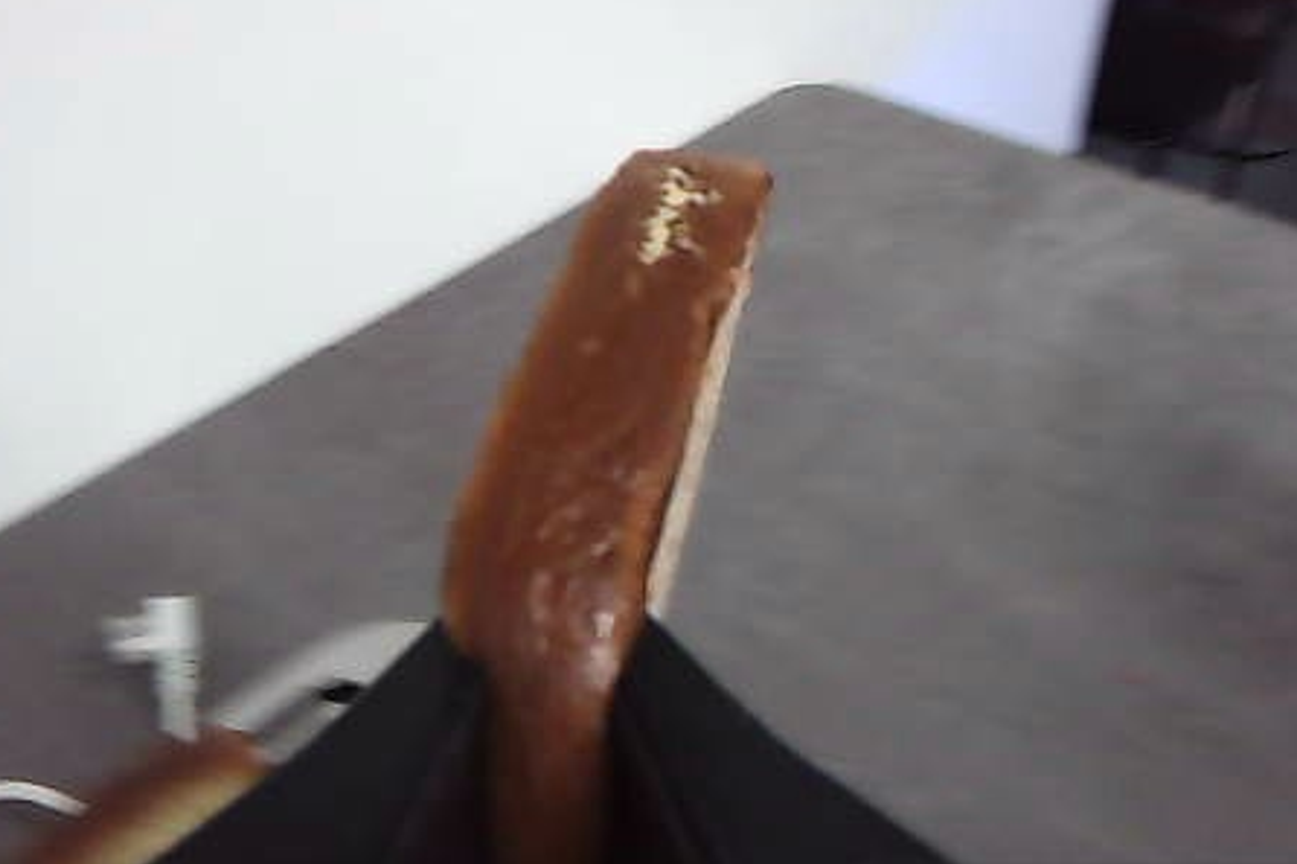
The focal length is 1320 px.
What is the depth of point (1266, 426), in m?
0.792
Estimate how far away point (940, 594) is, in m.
0.697
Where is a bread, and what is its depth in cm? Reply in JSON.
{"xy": [568, 525], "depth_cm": 10.3}
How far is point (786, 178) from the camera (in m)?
1.052
